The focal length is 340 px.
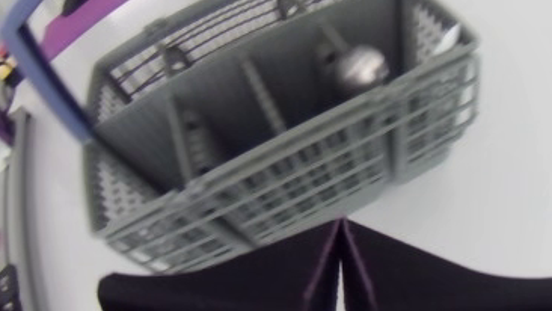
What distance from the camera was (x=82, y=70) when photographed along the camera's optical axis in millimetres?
481

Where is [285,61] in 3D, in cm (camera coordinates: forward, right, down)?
(19.7, 0.5, -5.5)

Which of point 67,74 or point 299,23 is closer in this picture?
point 299,23

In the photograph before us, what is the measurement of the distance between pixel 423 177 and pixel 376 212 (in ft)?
0.145

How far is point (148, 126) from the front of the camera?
0.657ft

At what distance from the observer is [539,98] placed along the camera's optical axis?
0.766 feet

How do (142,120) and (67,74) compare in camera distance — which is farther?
(67,74)

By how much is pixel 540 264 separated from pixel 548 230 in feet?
0.089

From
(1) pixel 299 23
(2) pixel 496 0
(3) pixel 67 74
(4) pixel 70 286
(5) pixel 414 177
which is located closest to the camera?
(1) pixel 299 23

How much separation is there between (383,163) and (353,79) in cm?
5.4

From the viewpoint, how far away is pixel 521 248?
0.605ft

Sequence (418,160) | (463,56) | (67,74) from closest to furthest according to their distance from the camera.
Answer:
1. (463,56)
2. (418,160)
3. (67,74)

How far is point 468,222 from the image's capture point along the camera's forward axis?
0.682 feet

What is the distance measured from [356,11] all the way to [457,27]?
0.064 meters

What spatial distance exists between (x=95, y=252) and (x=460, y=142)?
343 mm

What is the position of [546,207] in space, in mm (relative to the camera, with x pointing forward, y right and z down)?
(190, 192, 42)

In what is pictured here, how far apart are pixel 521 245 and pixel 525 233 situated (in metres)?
0.010

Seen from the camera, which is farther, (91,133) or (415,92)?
(91,133)

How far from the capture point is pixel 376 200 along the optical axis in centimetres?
23.5

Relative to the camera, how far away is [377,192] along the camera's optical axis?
22.6 centimetres

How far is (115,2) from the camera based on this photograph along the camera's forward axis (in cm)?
58.5

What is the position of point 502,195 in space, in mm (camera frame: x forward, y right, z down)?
(208, 162, 32)

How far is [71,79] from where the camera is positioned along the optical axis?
48.0cm
